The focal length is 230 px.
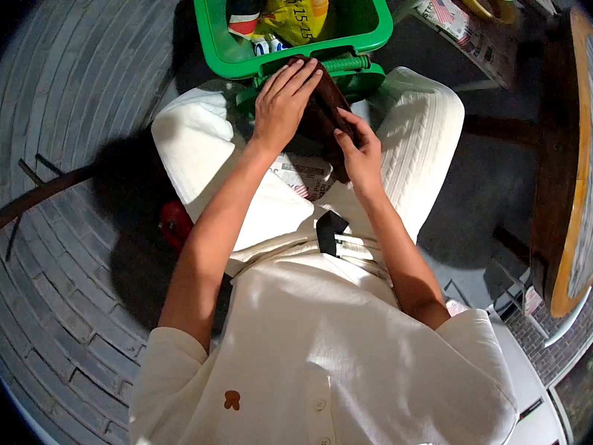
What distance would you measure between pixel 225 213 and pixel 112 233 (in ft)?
1.835

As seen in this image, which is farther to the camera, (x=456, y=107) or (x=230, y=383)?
(x=456, y=107)

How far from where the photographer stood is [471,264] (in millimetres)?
1174

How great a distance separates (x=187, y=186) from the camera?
0.408 m

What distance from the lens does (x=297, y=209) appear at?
47.1cm

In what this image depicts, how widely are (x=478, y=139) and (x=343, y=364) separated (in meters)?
1.254

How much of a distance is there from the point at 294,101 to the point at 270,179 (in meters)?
0.182

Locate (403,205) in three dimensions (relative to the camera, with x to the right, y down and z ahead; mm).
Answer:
(211, -33, 414)

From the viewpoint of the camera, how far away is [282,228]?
1.556 feet

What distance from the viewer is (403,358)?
0.208 metres

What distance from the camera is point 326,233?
1.363ft

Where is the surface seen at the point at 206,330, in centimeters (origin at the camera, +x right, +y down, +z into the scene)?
(-12.1, 14.4, 26.1)

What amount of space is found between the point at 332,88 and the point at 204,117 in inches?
10.47

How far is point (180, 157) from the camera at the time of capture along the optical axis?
1.286 feet

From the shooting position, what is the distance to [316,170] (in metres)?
0.550

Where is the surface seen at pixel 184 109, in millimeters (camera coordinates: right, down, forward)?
(-232, -228, 381)

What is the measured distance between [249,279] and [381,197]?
0.880ft

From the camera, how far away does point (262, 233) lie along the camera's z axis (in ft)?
1.562

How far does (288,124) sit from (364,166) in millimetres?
144
